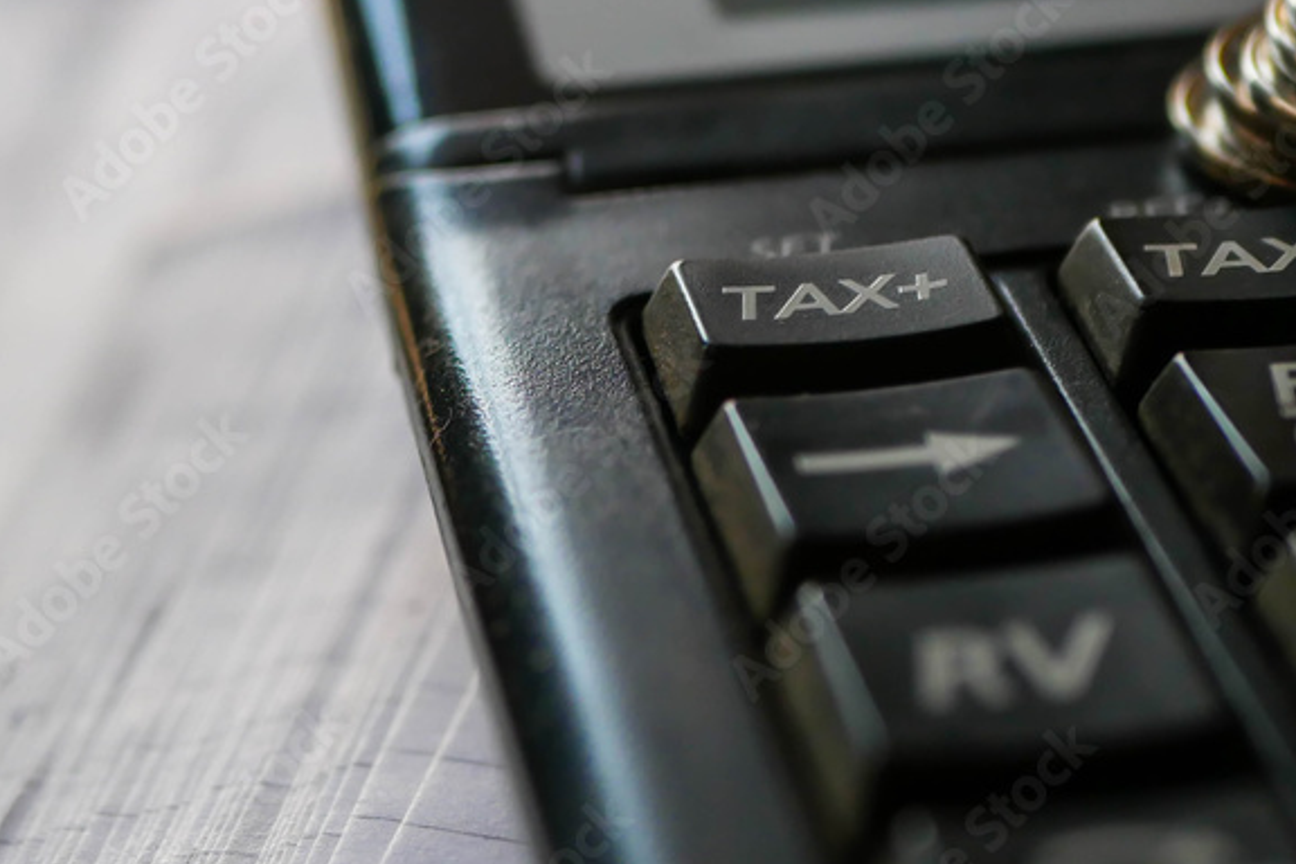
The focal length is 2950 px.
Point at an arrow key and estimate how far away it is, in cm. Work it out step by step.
Location: (892, 478)
Opposite edges: (707, 496), (1090, 460)
Apparent span = √((1090 - 707)² + (496 - 460)²) = 385 px
True span ≈ 1.6 cm
Distance from the camera = focal length × true span / apparent span = 2950 × 1.6 / 385 = 12.3 cm
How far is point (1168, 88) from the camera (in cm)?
15.2
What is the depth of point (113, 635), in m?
0.161
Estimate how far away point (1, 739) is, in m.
0.154
